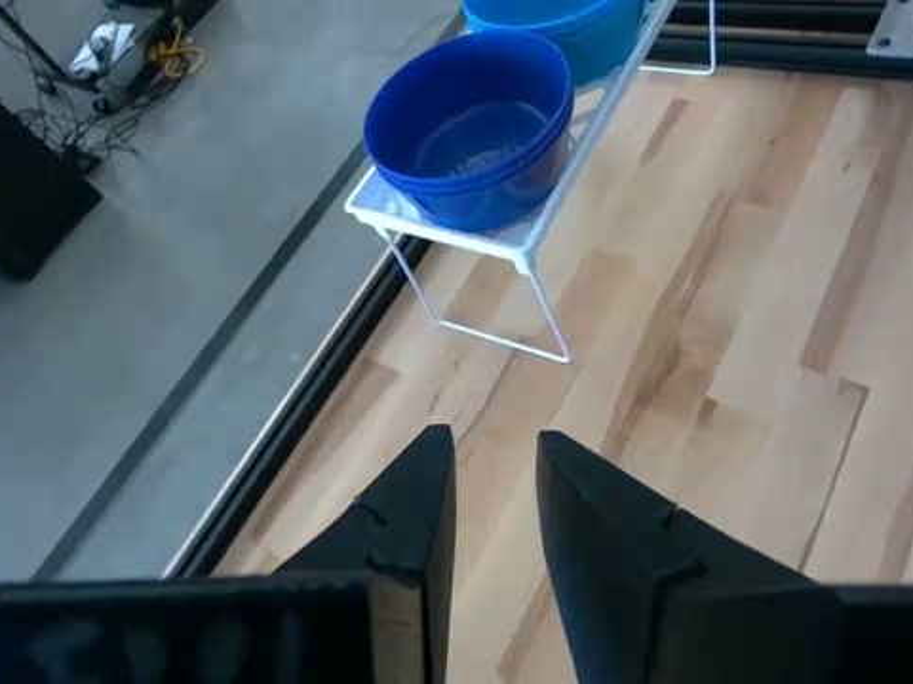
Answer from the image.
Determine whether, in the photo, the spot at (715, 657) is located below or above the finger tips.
Below.
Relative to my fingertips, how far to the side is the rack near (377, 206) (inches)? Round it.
2 left
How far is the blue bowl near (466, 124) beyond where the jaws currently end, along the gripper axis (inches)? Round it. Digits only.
13
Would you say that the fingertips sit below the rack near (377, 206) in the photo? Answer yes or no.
Yes.
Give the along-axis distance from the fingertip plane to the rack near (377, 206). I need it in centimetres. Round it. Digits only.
30
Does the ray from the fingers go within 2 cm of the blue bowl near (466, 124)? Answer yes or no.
No.
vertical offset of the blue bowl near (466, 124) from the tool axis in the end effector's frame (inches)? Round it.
2 up
